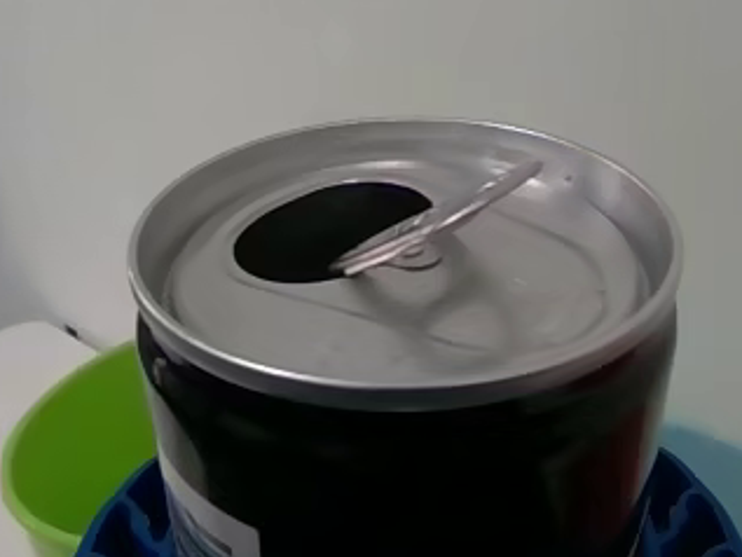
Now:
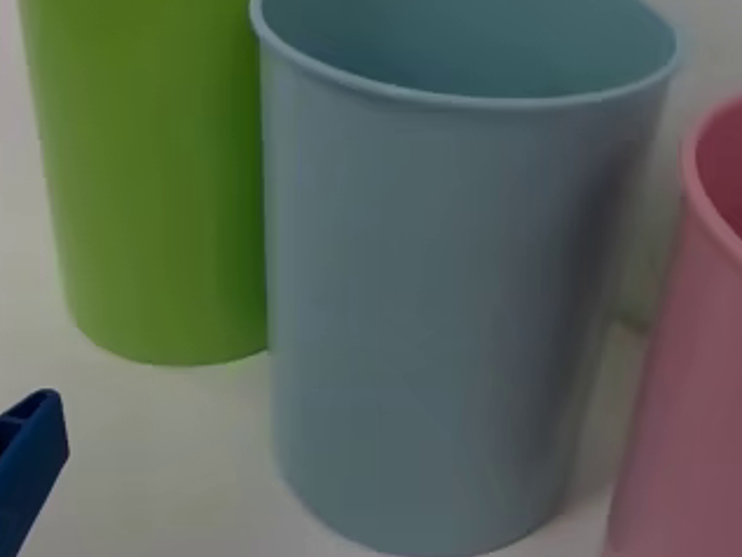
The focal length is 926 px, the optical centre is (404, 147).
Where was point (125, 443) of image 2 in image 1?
out of view
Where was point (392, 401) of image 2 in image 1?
out of view
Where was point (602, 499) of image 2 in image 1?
out of view
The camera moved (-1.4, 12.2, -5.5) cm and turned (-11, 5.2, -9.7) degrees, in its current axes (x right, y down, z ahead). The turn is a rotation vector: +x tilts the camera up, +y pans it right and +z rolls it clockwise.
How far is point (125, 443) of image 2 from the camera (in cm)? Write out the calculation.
In image 1: out of view, so can't triangulate
Depth ≈ 44.3 cm
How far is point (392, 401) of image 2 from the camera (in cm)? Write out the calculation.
In image 1: out of view, so can't triangulate
Depth ≈ 35.4 cm
